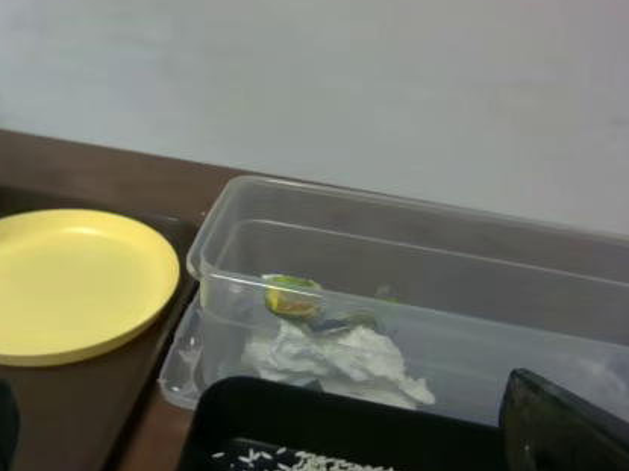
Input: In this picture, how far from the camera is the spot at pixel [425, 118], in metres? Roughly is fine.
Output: Approximately 0.57 metres
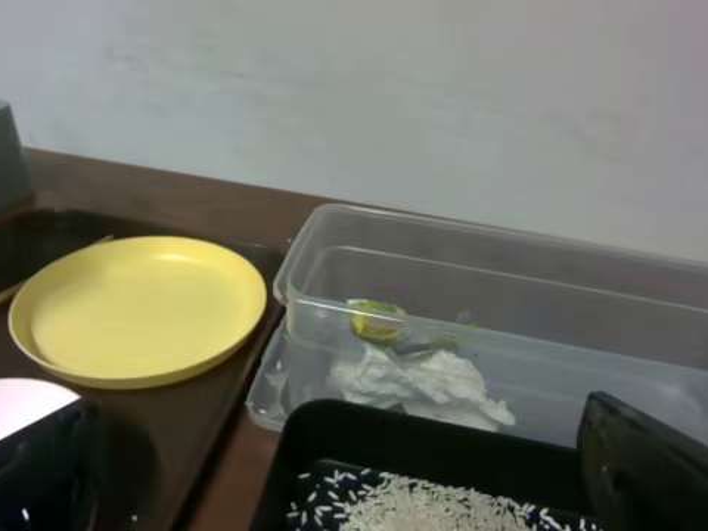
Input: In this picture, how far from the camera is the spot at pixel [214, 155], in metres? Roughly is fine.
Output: Approximately 0.62 metres
